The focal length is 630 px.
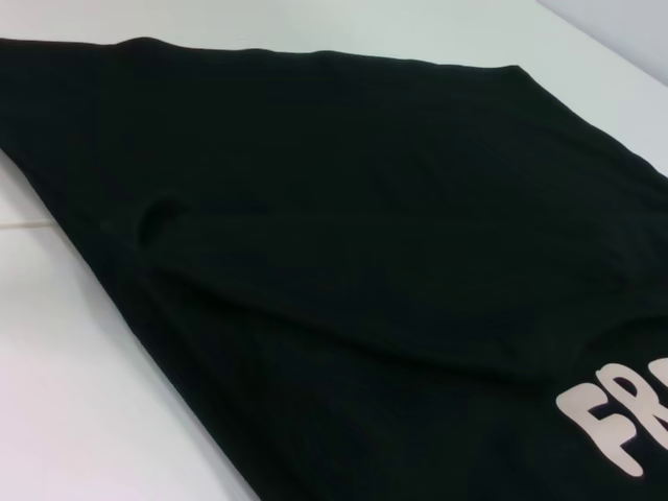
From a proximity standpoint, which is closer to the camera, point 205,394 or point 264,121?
point 205,394

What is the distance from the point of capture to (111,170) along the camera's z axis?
1.049 ft

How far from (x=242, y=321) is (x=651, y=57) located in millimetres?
817

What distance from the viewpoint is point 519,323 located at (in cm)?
31.7

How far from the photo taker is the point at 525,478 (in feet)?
0.804

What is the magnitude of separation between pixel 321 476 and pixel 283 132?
0.805ft

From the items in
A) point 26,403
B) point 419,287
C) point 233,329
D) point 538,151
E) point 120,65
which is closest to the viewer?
point 26,403

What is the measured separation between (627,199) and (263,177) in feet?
0.956

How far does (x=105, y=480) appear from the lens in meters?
0.199

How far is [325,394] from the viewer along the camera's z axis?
0.242 metres

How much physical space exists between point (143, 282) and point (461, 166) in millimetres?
256

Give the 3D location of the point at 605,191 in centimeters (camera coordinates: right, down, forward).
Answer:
(21.0, -4.7, 48.4)

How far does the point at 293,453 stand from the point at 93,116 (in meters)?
0.227

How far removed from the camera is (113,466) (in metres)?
0.204

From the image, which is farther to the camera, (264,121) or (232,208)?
(264,121)

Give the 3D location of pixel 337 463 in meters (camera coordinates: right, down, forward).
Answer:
(0.004, 0.073, 0.223)

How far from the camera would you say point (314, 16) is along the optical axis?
599 mm

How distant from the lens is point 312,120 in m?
0.432

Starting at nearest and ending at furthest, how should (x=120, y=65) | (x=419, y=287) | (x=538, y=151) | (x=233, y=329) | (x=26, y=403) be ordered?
(x=26, y=403) → (x=233, y=329) → (x=419, y=287) → (x=120, y=65) → (x=538, y=151)

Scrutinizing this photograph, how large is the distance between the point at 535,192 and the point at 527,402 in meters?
0.208

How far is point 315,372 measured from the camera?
0.819ft

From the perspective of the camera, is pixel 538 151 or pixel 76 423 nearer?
pixel 76 423

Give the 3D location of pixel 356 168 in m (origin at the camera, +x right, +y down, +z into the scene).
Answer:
(0.019, -0.054, 0.399)
